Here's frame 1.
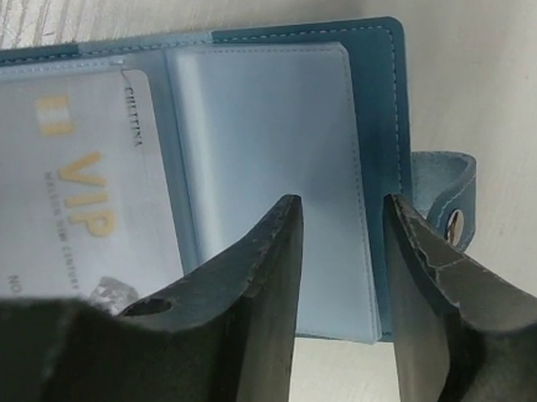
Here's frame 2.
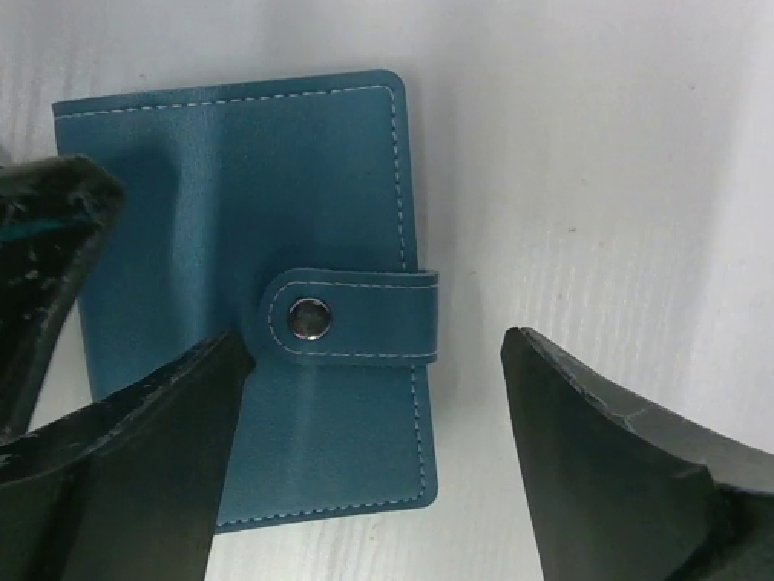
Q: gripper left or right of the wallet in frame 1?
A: Right
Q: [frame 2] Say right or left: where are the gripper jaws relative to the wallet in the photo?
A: Right
